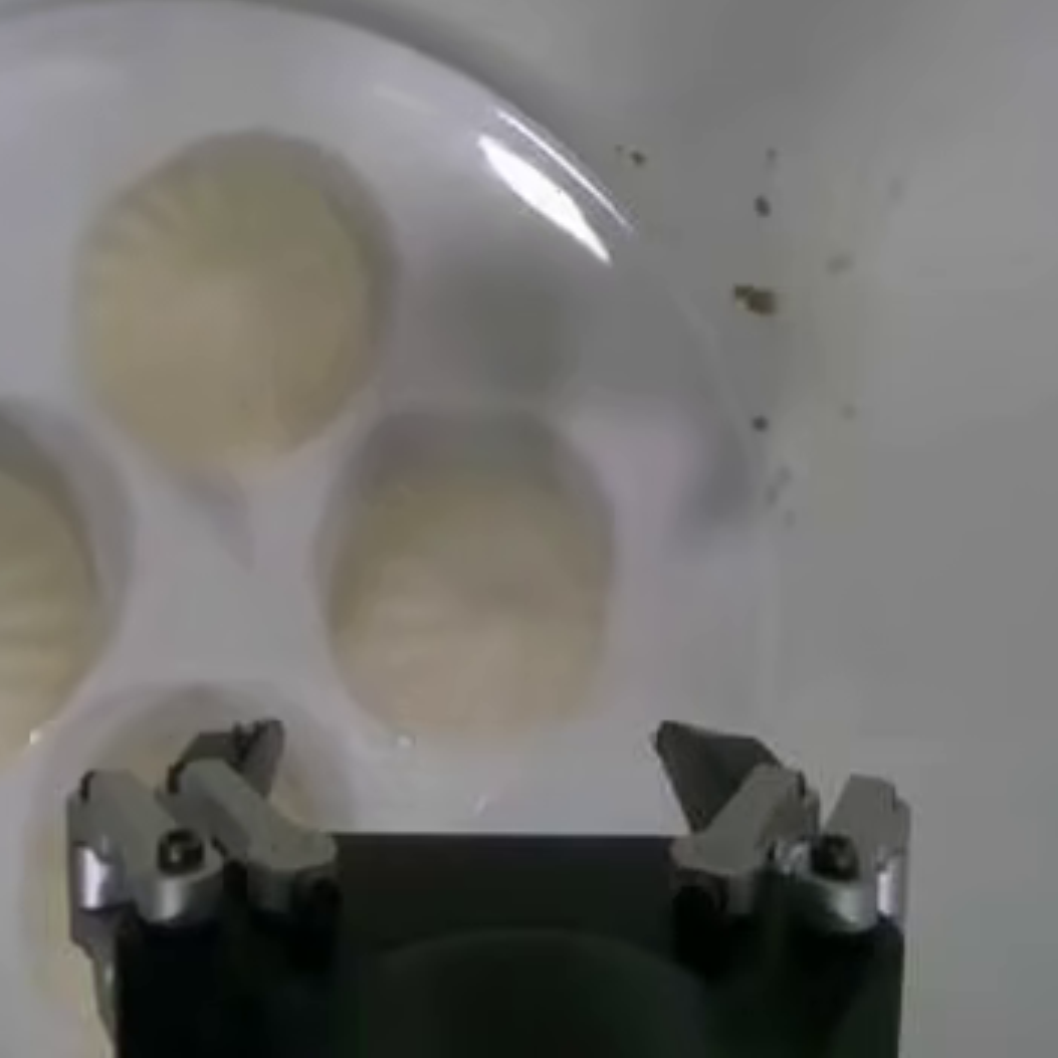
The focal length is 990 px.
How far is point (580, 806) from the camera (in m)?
0.301
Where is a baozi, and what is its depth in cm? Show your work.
Location: (230, 296)
Edge pixels: (115, 418), (351, 181)
Apparent size = √((351 - 115)² + (418 - 181)²) = 334 px
Physical size ≈ 9.4 cm
Depth = focal length × physical size / apparent size = 990 × 9.4 / 334 = 27.9 cm
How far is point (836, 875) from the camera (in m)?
0.147
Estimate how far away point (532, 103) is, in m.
0.294
